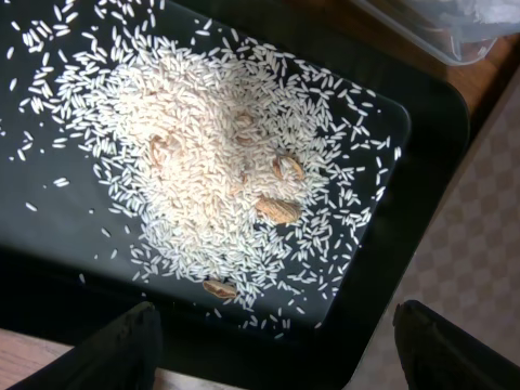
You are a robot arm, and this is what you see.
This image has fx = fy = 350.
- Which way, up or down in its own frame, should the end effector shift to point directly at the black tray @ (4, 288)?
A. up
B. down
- B
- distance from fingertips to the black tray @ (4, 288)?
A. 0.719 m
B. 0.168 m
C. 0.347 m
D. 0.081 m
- B
